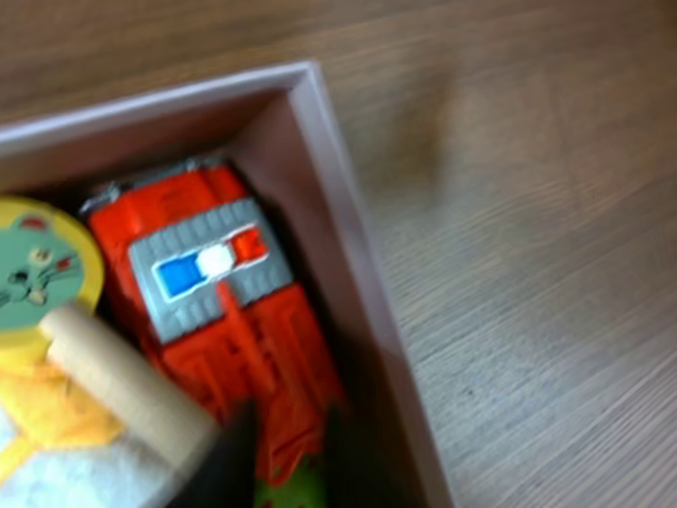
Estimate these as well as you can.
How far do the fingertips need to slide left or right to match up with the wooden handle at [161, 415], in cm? 3.1 cm to the left.
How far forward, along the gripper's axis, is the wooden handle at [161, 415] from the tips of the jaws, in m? 0.010 m.
